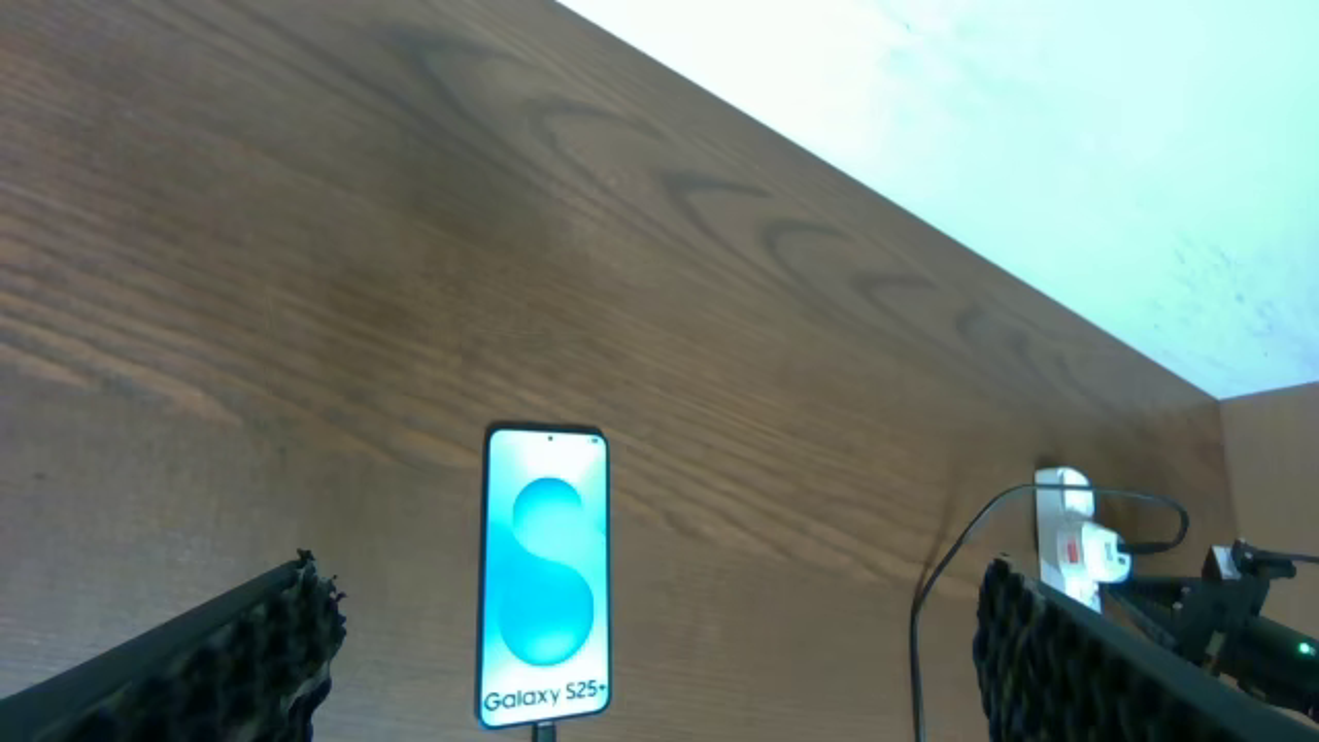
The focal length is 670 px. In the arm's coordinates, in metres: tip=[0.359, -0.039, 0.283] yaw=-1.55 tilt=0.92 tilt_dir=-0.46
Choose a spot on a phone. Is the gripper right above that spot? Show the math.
Phone: pixel (543, 621)
Spot straight below the gripper: (355, 598)
Offset right in the image ≈ 0.097 m
Offset up in the image ≈ -0.010 m
Image right, in the arm's axes = (cos(yaw), sin(yaw)) = (cos(-1.55), sin(-1.55)) = (0.021, -1.000)
Image up, in the arm's axes = (-sin(yaw), cos(yaw)) = (1.000, 0.021)
Move = offset right × image right + offset up × image up = 0.097 × (0.021, -1.000) + (-0.010) × (1.000, 0.021) = (-0.008, -0.097) m
Target = tip + move = (0.359, -0.039) + (-0.008, -0.097) = (0.351, -0.136) m
Distance to move = √((-0.008)² + (-0.097)²) = 0.097 m
Lined up (within 0.02 m)? 0.097 ≥ 0.02, so no
